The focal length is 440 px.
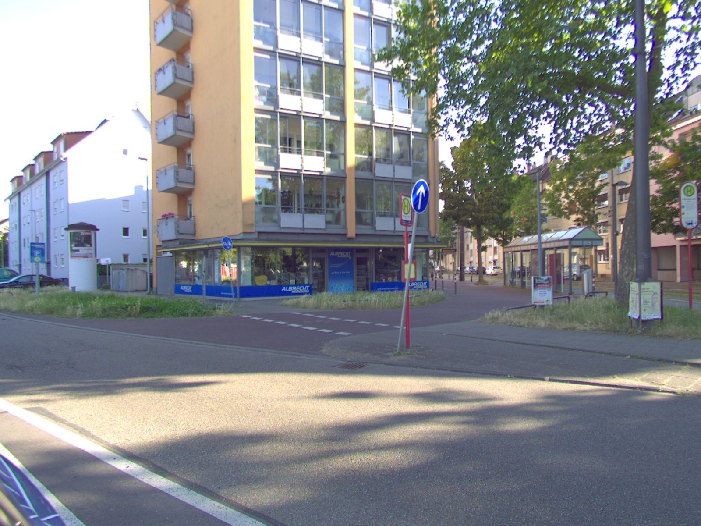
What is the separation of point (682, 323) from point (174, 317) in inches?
583

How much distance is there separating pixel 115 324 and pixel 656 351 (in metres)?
14.2

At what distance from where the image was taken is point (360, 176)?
22356mm

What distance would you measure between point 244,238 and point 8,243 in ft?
223

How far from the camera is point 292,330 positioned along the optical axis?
11953 mm

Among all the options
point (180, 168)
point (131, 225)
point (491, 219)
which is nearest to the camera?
point (180, 168)

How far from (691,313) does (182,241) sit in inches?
877

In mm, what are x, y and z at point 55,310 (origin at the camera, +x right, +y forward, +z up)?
(-11059, 16673, -1707)

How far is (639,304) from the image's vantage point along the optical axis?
33.4 ft

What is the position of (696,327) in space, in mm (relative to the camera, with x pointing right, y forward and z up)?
(7875, 9748, -1422)

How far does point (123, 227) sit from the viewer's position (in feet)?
152

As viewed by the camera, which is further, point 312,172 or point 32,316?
point 312,172

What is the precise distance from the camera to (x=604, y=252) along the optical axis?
43640mm

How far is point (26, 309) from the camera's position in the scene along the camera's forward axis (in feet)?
57.9

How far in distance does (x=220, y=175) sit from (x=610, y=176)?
1325 inches

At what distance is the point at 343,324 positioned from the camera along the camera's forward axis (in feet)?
42.2

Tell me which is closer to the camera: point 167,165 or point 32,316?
point 32,316

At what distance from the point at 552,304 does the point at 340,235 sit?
11157 millimetres

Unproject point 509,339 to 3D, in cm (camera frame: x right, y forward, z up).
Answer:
(353, 961, -164)

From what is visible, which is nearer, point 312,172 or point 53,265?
point 312,172

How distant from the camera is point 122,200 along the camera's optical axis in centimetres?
4632

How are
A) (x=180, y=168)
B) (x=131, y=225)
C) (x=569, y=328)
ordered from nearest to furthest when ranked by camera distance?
(x=569, y=328) < (x=180, y=168) < (x=131, y=225)

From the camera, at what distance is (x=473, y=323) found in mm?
12633
